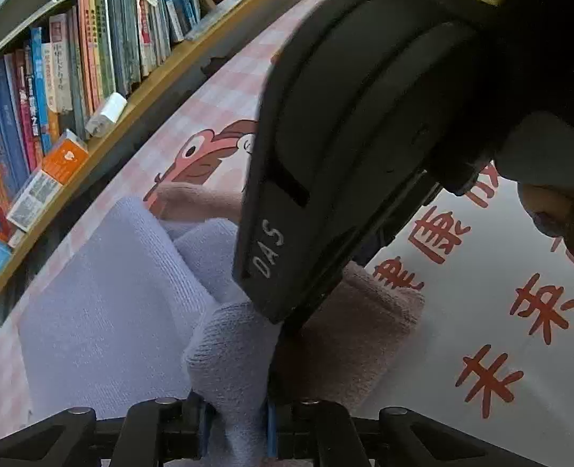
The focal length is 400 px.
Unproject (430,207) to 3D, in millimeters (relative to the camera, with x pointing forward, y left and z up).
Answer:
(191, -72, 14)

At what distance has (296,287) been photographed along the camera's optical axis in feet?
0.28

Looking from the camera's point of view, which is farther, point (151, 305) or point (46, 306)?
point (46, 306)

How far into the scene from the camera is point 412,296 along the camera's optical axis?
162mm

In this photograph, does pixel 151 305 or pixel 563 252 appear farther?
pixel 151 305

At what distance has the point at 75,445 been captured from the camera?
66 mm

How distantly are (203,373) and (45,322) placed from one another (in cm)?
19.8

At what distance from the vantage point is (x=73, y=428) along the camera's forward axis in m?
0.07

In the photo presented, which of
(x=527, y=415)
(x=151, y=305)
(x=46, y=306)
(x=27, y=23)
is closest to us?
(x=527, y=415)

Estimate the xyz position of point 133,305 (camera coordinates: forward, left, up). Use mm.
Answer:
(195, 80, -37)

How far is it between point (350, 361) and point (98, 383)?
129mm

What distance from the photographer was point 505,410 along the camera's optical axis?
0.395ft

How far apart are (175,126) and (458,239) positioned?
0.36m

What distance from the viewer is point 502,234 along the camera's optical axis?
16.1 centimetres

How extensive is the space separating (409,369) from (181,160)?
0.30 m

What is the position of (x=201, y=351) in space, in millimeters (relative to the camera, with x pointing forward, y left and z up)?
(114, 25, -35)

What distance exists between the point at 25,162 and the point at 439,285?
1.795ft

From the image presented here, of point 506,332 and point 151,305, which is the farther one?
point 151,305

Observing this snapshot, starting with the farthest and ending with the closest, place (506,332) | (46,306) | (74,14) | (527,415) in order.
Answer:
(74,14) → (46,306) → (506,332) → (527,415)

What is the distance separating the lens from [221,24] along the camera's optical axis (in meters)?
0.47

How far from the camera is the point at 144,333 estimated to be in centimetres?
17.8

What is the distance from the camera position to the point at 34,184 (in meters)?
0.45

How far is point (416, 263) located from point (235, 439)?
11.3cm
